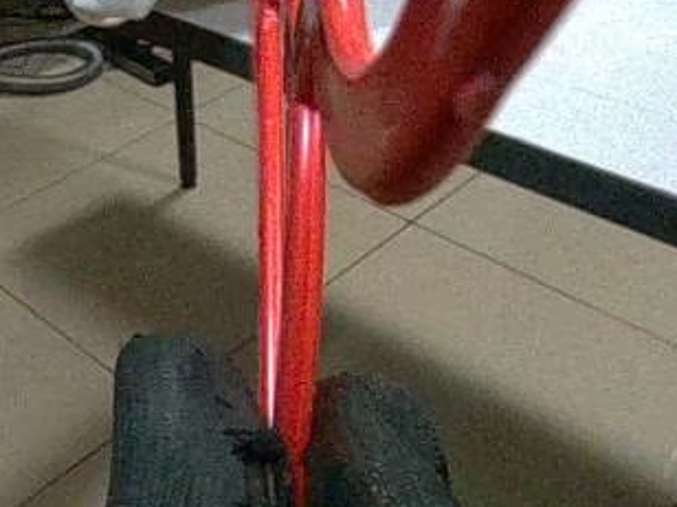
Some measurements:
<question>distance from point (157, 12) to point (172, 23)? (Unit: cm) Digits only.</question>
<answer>0.9</answer>
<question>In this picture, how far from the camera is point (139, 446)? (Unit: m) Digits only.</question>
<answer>0.068</answer>
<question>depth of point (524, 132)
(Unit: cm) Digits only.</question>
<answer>30.3</answer>
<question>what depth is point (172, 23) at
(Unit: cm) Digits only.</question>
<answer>37.5</answer>
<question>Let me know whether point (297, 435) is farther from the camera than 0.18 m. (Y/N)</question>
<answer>N</answer>
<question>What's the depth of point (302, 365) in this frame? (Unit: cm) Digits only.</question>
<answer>8.5</answer>
